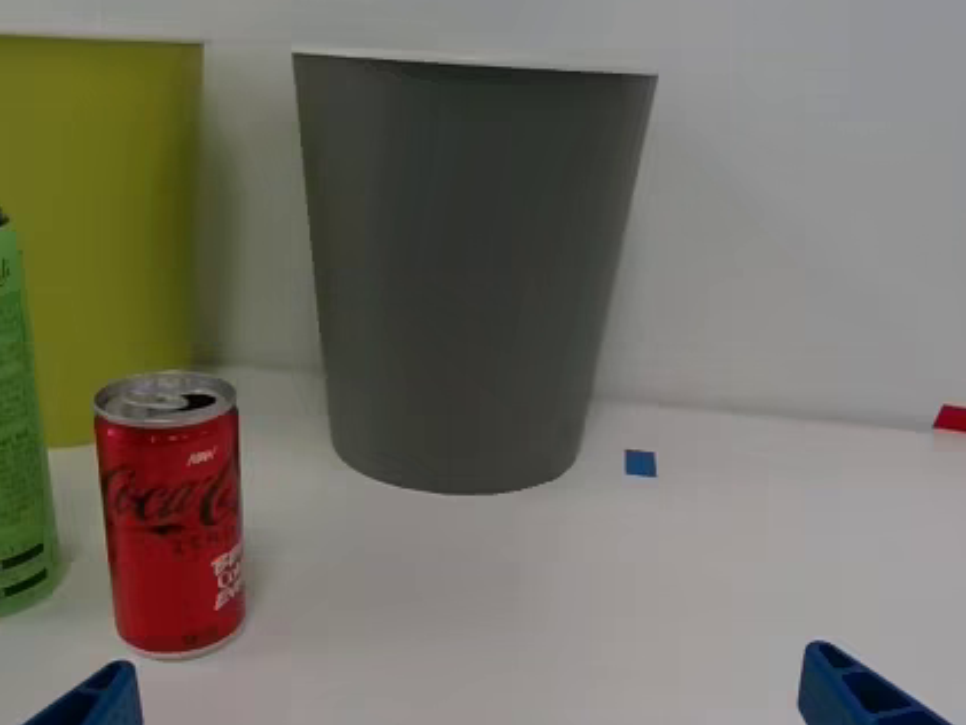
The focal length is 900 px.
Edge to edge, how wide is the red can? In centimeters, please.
5.0 cm wide.

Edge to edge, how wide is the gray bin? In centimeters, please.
16.5 cm wide.

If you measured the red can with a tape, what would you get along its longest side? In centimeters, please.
Approximately 11.3 cm.

